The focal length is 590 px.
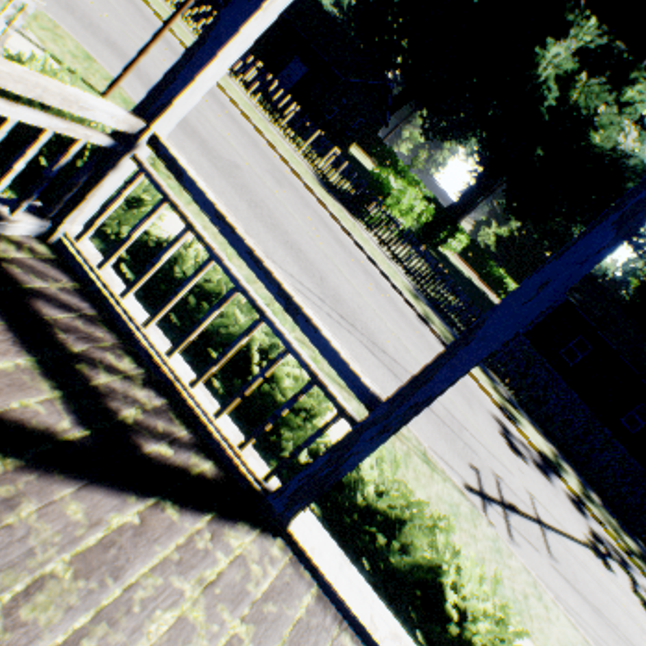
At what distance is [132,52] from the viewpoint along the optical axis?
46.4 feet

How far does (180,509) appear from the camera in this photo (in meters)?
3.40

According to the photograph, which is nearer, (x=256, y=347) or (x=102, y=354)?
(x=102, y=354)

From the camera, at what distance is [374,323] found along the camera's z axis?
45.7ft

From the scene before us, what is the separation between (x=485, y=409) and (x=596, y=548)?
4402mm

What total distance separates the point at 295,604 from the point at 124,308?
7.09ft

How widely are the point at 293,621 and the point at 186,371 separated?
1726 mm

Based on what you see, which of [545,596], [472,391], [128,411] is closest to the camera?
[128,411]

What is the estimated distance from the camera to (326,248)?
50.8 feet

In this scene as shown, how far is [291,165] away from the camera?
1979cm

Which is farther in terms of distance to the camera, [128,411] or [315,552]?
[315,552]

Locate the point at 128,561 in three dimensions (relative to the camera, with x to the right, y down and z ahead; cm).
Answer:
(-89, 110, 292)

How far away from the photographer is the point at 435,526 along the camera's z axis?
6.34 meters

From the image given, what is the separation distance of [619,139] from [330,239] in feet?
93.6

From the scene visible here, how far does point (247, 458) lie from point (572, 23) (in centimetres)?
3891

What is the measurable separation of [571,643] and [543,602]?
24.8 inches

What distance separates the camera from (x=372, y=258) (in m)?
19.3

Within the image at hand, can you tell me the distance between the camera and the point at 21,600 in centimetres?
244

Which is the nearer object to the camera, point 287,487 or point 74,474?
point 74,474

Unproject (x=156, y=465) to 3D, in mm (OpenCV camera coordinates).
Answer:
(-924, 791, 3497)

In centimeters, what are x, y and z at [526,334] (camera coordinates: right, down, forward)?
(1208, 60, 3419)

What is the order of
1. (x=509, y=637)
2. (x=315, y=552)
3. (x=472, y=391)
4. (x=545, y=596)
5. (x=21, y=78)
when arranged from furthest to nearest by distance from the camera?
(x=472, y=391) → (x=545, y=596) → (x=509, y=637) → (x=315, y=552) → (x=21, y=78)

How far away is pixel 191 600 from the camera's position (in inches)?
120
